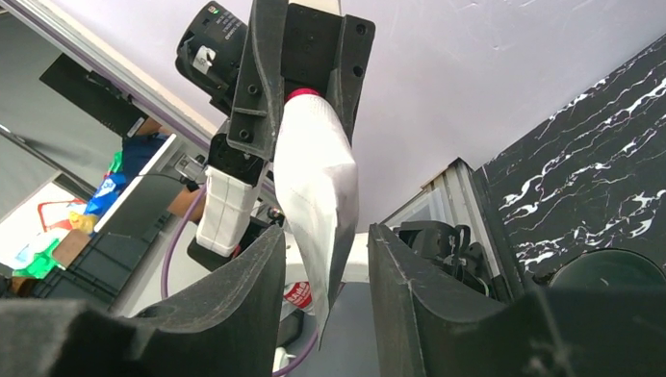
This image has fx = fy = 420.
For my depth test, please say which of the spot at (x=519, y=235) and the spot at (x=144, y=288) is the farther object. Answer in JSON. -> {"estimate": "spot at (x=144, y=288)"}
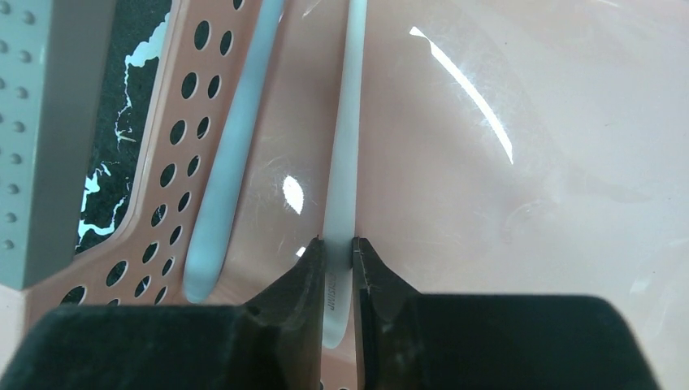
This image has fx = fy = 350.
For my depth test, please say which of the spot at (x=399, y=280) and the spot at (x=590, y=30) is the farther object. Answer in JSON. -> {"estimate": "spot at (x=590, y=30)"}
